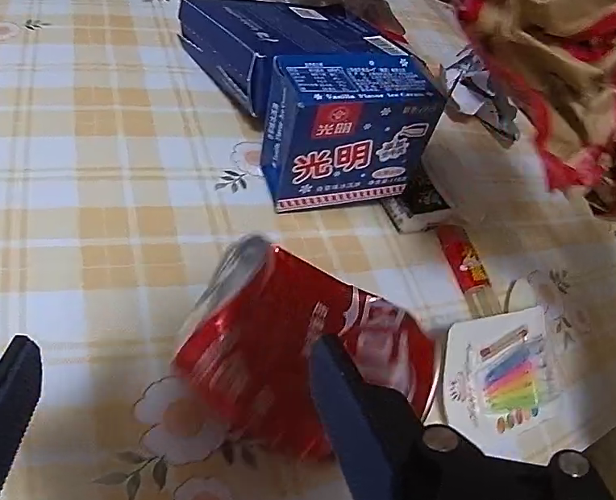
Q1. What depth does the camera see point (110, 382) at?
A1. 18.7 cm

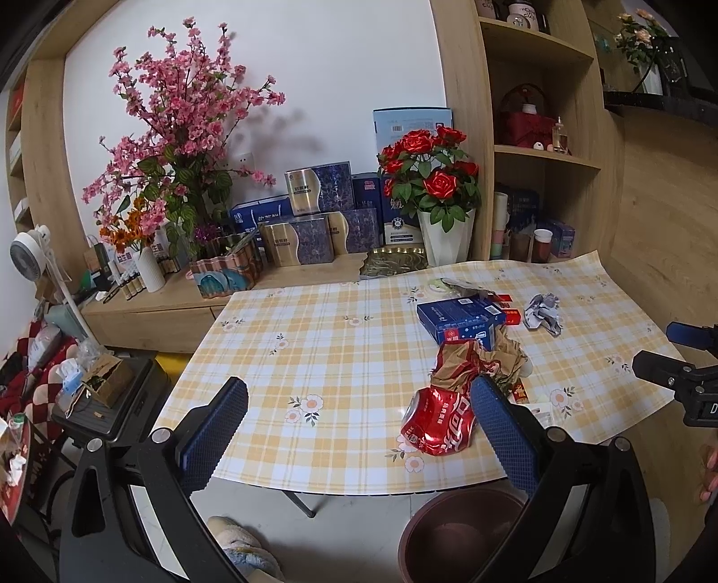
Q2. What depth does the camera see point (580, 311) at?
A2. 52.2 cm

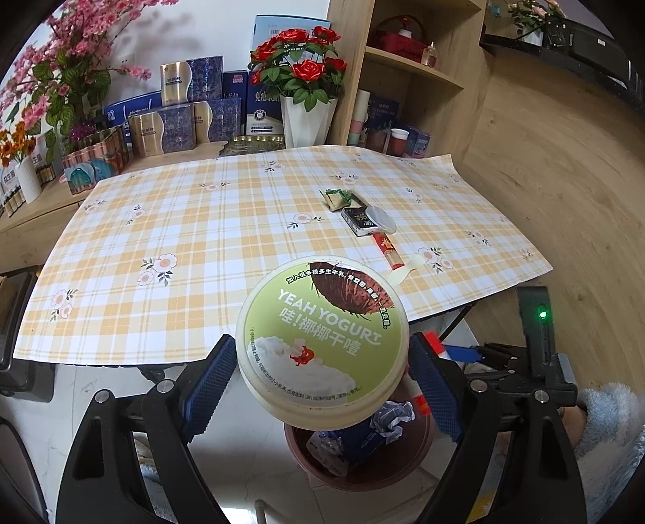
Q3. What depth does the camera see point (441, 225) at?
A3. 49.1 cm

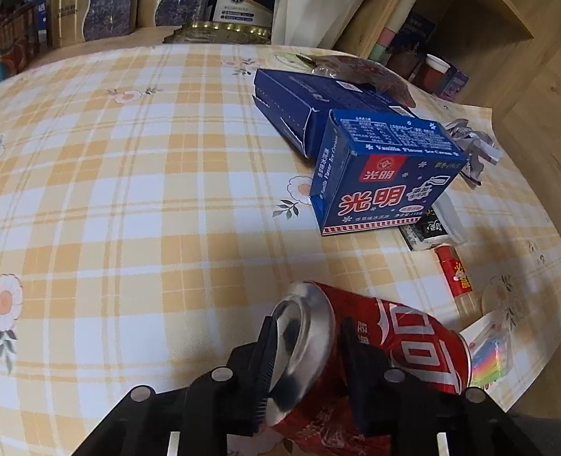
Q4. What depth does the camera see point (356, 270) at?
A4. 18.2 cm

